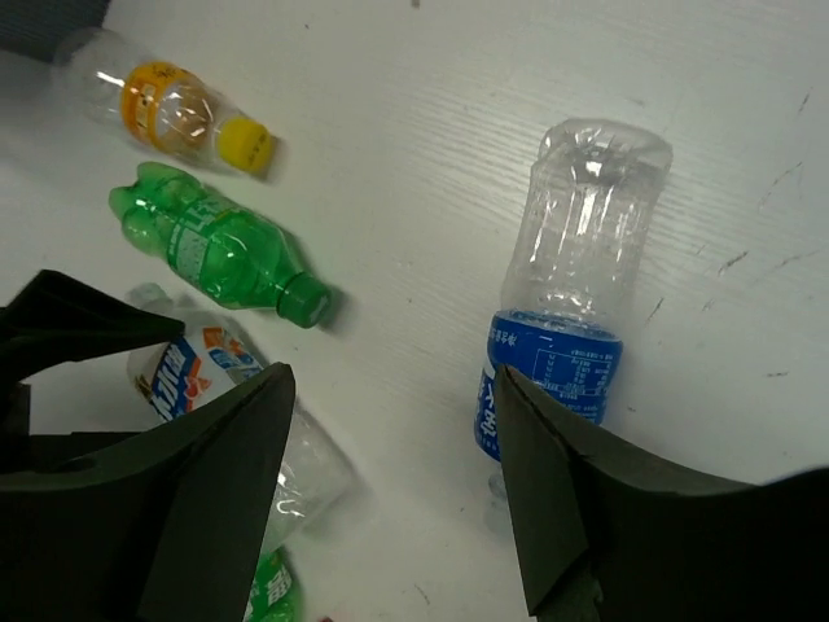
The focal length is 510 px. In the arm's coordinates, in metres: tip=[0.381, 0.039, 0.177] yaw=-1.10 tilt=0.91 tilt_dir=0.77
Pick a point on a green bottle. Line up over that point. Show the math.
Green bottle: pixel (231, 253)
Going straight down, the gripper lands at: (482, 346)
Error right in the image ~ -0.151 m
Error up in the image ~ 0.050 m
Image right, in the arm's axes = (cos(yaw), sin(yaw)) = (cos(-1.10), sin(-1.10)) = (0.454, -0.891)
Image up, in the arm's axes = (-sin(yaw), cos(yaw)) = (0.891, 0.454)
Move = error right * image right + error up * image up = -0.151 * (0.454, -0.891) + 0.050 * (0.891, 0.454) = (-0.024, 0.157) m
New position = tip + move = (0.381, 0.039) + (-0.024, 0.157) = (0.357, 0.196) m
Distance to move = sqrt((-0.024)**2 + 0.157**2) = 0.159 m
Lined up before moving (within 0.02 m)? 0.159 >= 0.02, so no
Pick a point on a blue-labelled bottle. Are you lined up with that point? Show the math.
Blue-labelled bottle: pixel (600, 171)
Going straight down, the gripper lands at: (482, 346)
Error right in the image ~ 0.054 m
Error up in the image ~ 0.091 m
Image right, in the arm's axes = (cos(yaw), sin(yaw)) = (cos(-1.10), sin(-1.10)) = (0.454, -0.891)
Image up, in the arm's axes = (-sin(yaw), cos(yaw)) = (0.891, 0.454)
Move = error right * image right + error up * image up = 0.054 * (0.454, -0.891) + 0.091 * (0.891, 0.454) = (0.106, -0.007) m
New position = tip + move = (0.381, 0.039) + (0.106, -0.007) = (0.487, 0.032) m
Distance to move = sqrt(0.106**2 + (-0.007)**2) = 0.106 m
Lined up (within 0.02 m)? 0.106 >= 0.02, so no
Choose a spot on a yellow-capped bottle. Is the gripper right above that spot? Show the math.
Yellow-capped bottle: pixel (127, 90)
Going straight down, the gripper lands at: (482, 346)
Error right in the image ~ -0.229 m
Error up in the image ~ 0.156 m
Image right, in the arm's axes = (cos(yaw), sin(yaw)) = (cos(-1.10), sin(-1.10)) = (0.454, -0.891)
Image up, in the arm's axes = (-sin(yaw), cos(yaw)) = (0.891, 0.454)
Move = error right * image right + error up * image up = -0.229 * (0.454, -0.891) + 0.156 * (0.891, 0.454) = (0.035, 0.275) m
New position = tip + move = (0.381, 0.039) + (0.035, 0.275) = (0.416, 0.314) m
Distance to move = sqrt(0.035**2 + 0.275**2) = 0.277 m
Lined up (within 0.02 m)? 0.277 >= 0.02, so no
